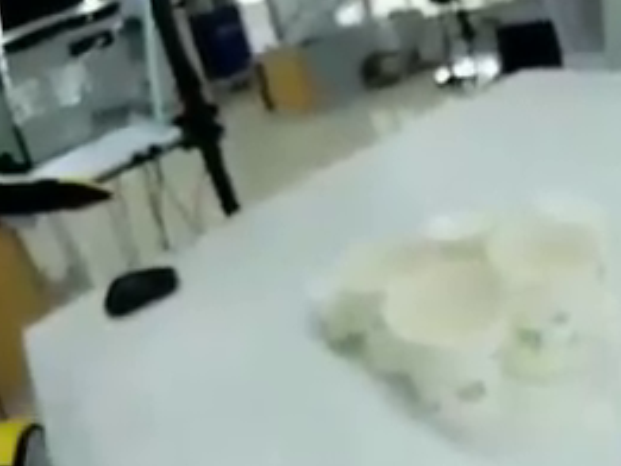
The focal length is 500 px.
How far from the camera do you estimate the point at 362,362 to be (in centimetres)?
37.0

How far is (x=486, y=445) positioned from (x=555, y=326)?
0.081 metres

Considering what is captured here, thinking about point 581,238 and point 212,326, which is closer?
point 581,238

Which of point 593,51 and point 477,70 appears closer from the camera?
point 593,51

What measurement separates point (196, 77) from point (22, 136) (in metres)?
5.747

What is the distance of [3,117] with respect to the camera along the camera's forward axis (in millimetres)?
5262

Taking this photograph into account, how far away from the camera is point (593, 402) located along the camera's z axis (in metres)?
0.260

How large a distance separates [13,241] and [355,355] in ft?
5.636

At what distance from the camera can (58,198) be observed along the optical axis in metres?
0.317

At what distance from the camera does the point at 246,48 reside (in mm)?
5613

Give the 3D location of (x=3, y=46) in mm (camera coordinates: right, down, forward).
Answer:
(-3735, -2198, 4983)

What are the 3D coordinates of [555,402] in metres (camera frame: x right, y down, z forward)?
(0.149, 0.106, 0.273)

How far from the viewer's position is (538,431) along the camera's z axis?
0.258 meters

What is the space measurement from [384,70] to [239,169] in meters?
2.451

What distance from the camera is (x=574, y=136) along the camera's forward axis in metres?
0.659

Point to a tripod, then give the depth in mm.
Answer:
[205, 127], 823 mm

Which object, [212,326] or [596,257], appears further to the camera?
[212,326]

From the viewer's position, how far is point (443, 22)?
5.421 m
